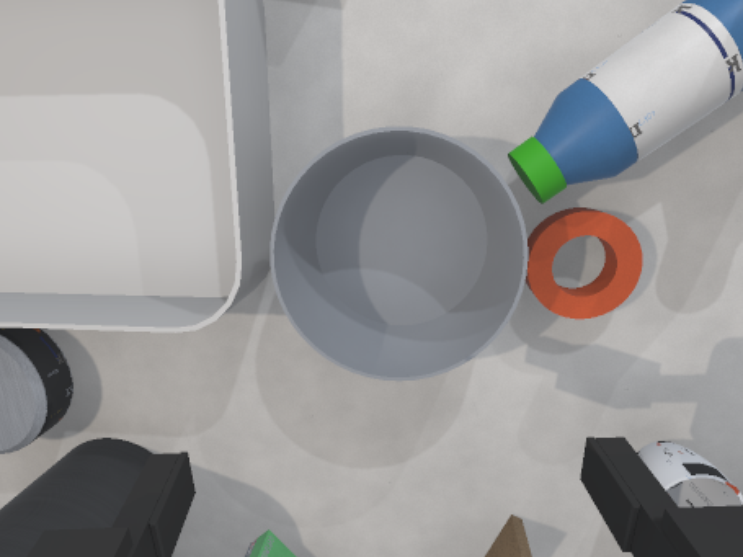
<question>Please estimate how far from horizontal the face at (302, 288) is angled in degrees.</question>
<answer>78°</answer>
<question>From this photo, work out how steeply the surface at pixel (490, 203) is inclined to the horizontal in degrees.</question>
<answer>73°</answer>
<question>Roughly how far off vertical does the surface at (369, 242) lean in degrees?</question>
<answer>90°</answer>
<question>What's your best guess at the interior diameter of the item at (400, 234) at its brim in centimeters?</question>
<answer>11.6 cm</answer>
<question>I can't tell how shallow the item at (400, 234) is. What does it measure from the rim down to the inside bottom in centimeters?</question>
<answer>5.3 cm</answer>
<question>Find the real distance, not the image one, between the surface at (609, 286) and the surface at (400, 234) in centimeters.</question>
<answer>11.2 cm</answer>
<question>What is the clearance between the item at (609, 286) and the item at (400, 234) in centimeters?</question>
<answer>1.1 cm</answer>
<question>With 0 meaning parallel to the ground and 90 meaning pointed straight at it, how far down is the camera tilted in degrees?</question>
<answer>76°</answer>
